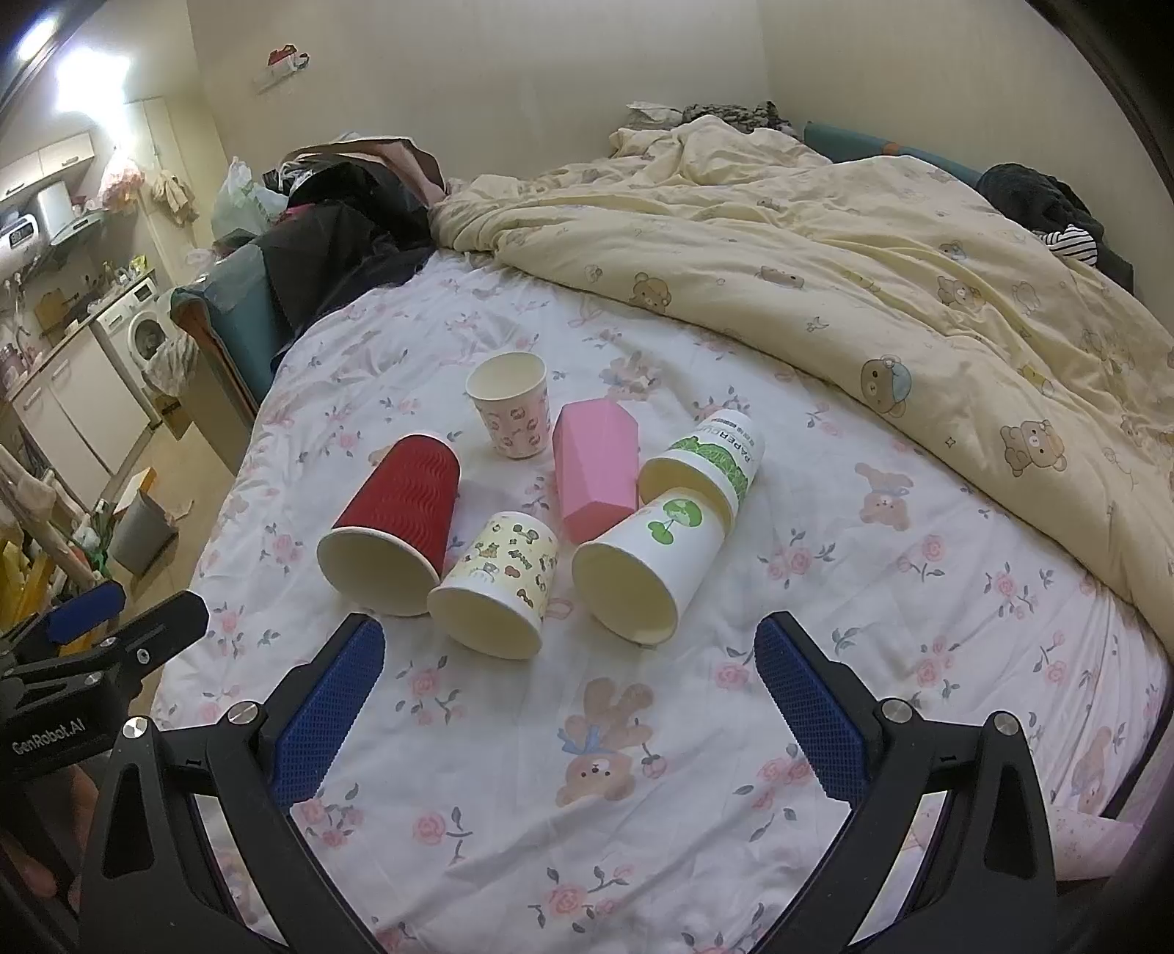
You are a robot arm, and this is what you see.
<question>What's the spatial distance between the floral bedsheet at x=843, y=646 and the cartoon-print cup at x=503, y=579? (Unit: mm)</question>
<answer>205 mm.</answer>
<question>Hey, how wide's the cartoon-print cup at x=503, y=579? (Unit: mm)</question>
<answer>57 mm.</answer>
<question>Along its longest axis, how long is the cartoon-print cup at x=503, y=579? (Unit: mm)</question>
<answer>90 mm.</answer>
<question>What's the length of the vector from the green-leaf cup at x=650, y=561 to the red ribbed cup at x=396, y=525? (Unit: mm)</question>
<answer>148 mm.</answer>
